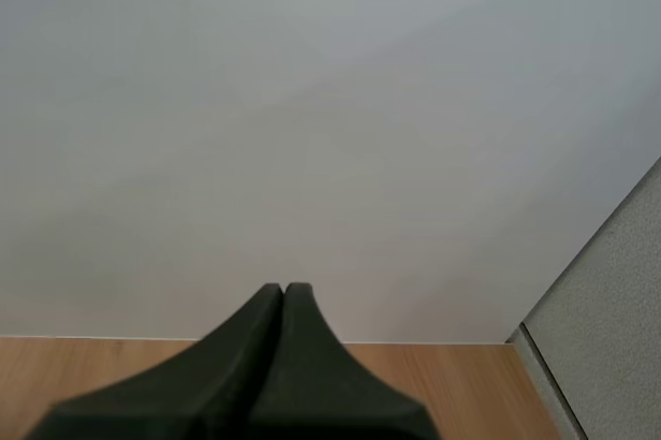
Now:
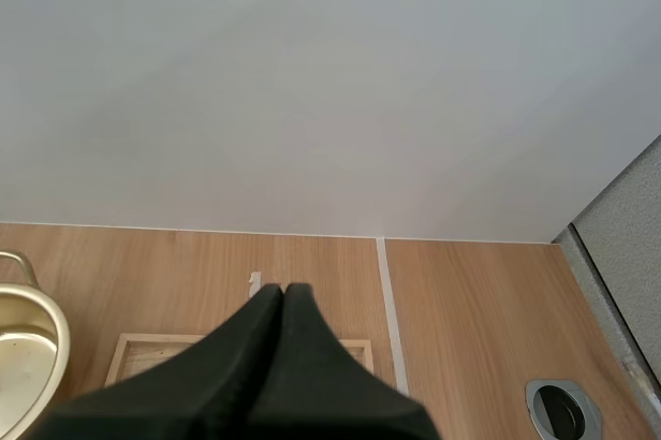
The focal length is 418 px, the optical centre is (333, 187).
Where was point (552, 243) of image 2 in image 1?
[505, 343]
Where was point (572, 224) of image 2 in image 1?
[523, 324]
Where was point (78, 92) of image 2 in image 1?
[34, 205]
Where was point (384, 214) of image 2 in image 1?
[340, 318]
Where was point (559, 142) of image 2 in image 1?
[500, 249]
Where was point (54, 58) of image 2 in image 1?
[13, 174]
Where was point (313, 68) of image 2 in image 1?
[268, 186]
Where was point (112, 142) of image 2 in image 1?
[63, 251]
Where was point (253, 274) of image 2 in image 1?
hidden
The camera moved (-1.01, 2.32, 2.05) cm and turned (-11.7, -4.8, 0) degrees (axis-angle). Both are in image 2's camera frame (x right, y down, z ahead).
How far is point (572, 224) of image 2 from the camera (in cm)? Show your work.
Match in image 1: (523, 324)
Lens distortion: small
Corrected for the turn = (523, 324) rotated by (11.7, 4.8, 0) degrees = (557, 238)
Shift in x = 557 − 572 = -15 px
Pixels from centre = 557 − 333 = 224 px
Depth = (focal length × move right − pixels from centre × move ahead) / shift = (418 × (-1.01) − 224 × 2.05) / (-15) = (-422.18 − 459.2) / (-15) = -881.38 / (-15) = 58.8 cm
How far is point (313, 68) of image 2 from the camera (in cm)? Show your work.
Match in image 1: (268, 186)
Lens distortion: small
Corrected for the turn = (268, 186) rotated by (11.7, 4.8, 0) degrees = (303, 100)
Shift in y = 100 − 68 = 32 px
Pixels from centre = 100 − 187 = -87 px
Depth = (focal length × move down − pixels from centre × move ahead) / shift = (418 × 2.32 − (-87) × 2.05) / 32 = (969.76 − (-178.35)) / 32 = 1148.11 / 32 = 35.9 cm
